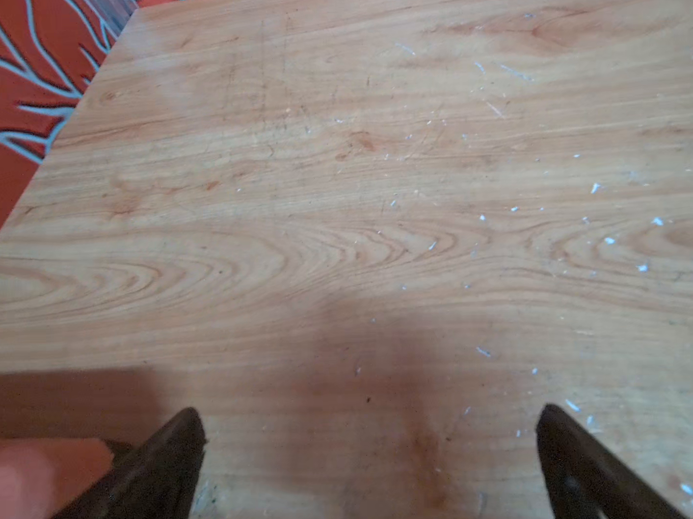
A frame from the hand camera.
Between point (105, 516) and point (573, 190), the object deeper in the scene is point (573, 190).
Comparing point (498, 190) and point (167, 91), the smaller distance from the camera belongs to point (498, 190).
As the crow flies, point (291, 338) to point (573, 190) is 17 centimetres.
A straight line from point (342, 177) to point (105, 516) would be 18 centimetres long.
The range from the camera to point (683, 280) is 15 centimetres.
The straight-line distance between point (167, 91) and point (498, 190) is 31 centimetres.
Relative to the camera, point (342, 177) sits at a depth of 22 centimetres.
In this image, the depth of point (291, 338) is roughly 18 centimetres.
